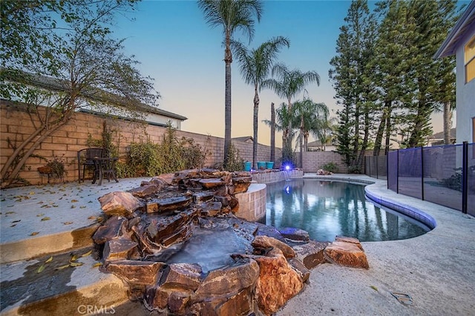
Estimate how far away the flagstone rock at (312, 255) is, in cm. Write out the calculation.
Edges: (293, 247), (325, 247)
Physical span ~ 33.2 cm
Apparent span = 325 - 293 = 32 px
Focal length ~ 180 px
Distance from the camera = focal length * physical span / apparent span = 180 * 33.2 / 32 = 186.8 cm
